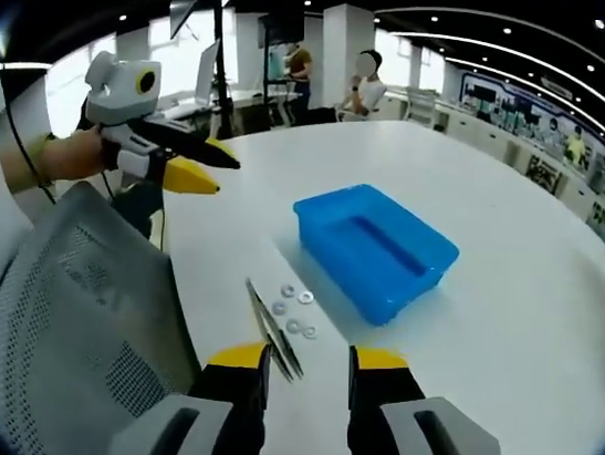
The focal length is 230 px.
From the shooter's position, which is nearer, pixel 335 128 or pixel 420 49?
pixel 335 128

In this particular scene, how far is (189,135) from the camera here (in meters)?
0.19

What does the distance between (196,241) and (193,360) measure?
0.16 metres

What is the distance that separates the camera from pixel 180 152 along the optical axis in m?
0.20

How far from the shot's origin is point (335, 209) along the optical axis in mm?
310

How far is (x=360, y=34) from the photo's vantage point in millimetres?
2755

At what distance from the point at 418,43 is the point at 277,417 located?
276.27 inches

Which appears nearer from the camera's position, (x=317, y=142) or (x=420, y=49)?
(x=317, y=142)

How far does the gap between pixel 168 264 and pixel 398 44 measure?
628.3cm

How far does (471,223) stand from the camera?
34.1 centimetres

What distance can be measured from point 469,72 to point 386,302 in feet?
24.58

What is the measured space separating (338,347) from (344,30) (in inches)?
160.25

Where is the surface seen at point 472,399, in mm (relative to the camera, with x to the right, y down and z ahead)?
(155, 157, 126)

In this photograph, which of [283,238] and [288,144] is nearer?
[283,238]

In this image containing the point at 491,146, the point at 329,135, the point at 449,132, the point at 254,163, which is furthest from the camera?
the point at 449,132

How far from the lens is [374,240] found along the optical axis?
0.30 metres

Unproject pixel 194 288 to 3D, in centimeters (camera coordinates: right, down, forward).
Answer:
(-12.2, 6.8, 23.6)

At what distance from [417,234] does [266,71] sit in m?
1.85

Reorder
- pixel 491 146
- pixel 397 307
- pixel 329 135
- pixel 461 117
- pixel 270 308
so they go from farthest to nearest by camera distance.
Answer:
pixel 461 117 > pixel 491 146 > pixel 329 135 > pixel 270 308 > pixel 397 307

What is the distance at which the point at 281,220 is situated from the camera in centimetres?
33.8

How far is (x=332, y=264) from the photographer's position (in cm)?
23.8

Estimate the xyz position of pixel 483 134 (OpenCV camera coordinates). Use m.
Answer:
(1.911, -0.996, 1.777)

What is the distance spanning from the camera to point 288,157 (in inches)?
21.31
